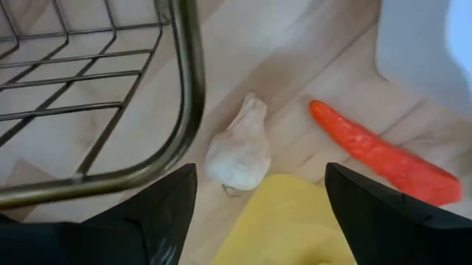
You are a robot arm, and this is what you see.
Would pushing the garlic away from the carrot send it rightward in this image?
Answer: No
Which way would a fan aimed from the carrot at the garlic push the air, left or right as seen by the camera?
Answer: Left
